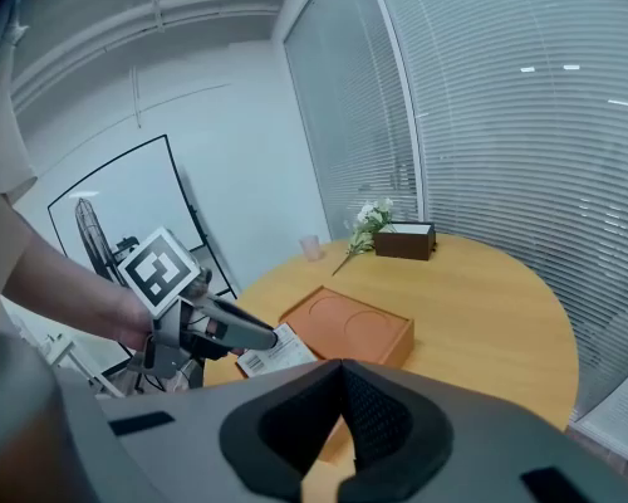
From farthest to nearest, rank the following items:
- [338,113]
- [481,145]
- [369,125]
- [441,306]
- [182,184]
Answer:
[182,184] > [338,113] > [369,125] > [481,145] > [441,306]

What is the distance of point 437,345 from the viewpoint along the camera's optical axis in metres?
0.293

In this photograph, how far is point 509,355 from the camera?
205 millimetres

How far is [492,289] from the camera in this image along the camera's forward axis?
0.357m

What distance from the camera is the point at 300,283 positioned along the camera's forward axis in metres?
0.667

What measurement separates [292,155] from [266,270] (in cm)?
113.0

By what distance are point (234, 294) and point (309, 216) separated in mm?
994

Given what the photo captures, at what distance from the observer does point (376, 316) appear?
331 mm

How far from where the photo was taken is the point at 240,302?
66.4 cm

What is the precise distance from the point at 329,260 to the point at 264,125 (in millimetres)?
1487

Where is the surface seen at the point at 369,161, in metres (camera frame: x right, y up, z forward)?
(0.311, 0.533, 1.039)

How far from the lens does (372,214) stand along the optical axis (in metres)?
0.696

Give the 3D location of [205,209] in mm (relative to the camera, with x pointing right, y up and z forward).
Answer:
(-974, 383, 1638)

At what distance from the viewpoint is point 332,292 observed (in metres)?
0.441

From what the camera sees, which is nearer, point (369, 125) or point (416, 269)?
point (416, 269)

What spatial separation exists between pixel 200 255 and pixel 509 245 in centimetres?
196.4

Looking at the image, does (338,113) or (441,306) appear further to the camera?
(338,113)

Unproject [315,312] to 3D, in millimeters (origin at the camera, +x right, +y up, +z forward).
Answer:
(2, -130, 396)

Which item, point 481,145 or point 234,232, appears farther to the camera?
point 234,232

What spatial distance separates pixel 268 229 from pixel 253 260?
34.2 cm

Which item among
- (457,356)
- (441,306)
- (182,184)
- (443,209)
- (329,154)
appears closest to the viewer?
(457,356)

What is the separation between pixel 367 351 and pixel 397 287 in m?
0.280

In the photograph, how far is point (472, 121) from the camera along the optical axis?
18.12 inches
